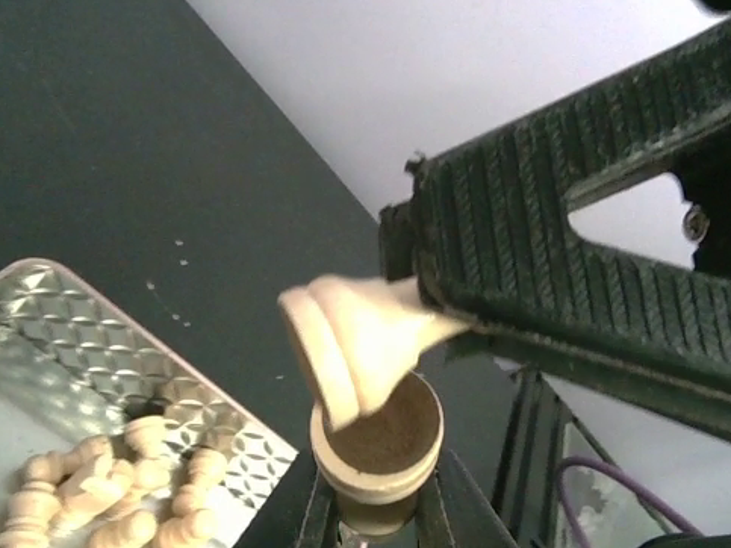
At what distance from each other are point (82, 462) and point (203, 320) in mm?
116

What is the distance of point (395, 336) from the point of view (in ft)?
0.210

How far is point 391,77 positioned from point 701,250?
47.6cm

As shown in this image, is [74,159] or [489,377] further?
[489,377]

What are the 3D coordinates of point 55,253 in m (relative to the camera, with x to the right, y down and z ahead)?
(-0.144, -0.009, 0.276)

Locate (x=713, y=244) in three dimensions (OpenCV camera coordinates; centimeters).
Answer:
(5.9, -0.5, 9.9)

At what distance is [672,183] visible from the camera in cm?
49.7

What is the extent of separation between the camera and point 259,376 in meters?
0.325

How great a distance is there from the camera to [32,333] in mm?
236

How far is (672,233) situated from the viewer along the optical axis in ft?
1.676

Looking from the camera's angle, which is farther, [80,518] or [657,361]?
[80,518]

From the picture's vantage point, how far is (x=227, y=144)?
436 millimetres

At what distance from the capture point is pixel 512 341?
74 mm

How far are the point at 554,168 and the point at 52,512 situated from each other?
0.664 ft

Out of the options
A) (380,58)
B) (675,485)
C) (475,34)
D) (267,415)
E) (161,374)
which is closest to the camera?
(161,374)

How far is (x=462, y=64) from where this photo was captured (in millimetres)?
520

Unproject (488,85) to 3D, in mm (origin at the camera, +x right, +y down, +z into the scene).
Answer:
(108, -166, 520)

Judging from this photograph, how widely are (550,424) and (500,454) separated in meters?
0.110

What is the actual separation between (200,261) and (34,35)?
170 mm

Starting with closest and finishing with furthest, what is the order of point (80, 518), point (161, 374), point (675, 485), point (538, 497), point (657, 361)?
point (657, 361) < point (80, 518) < point (161, 374) < point (538, 497) < point (675, 485)

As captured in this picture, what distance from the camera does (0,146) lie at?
0.289 meters

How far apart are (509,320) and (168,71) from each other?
434 millimetres

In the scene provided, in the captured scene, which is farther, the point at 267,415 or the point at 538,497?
the point at 538,497
